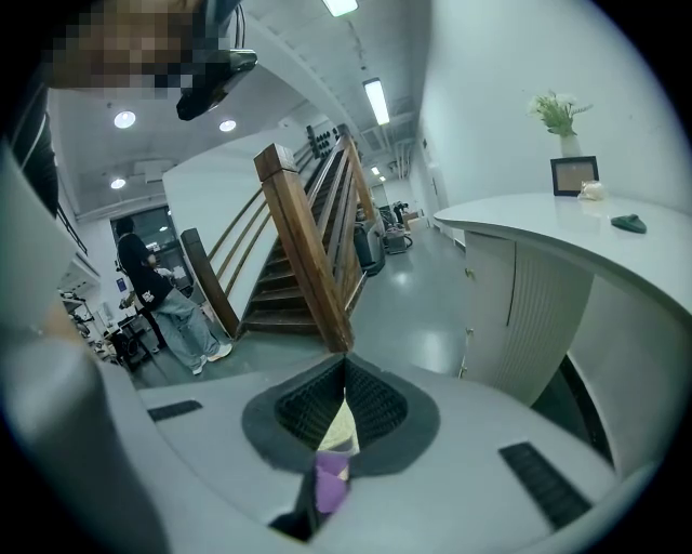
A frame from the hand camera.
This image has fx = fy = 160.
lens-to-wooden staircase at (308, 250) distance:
0.80 meters
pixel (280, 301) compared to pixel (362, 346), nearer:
pixel (362, 346)
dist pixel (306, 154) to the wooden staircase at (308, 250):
4.03 meters
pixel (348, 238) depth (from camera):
1.75 meters
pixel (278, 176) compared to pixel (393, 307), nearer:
pixel (278, 176)
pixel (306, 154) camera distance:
3.50 meters
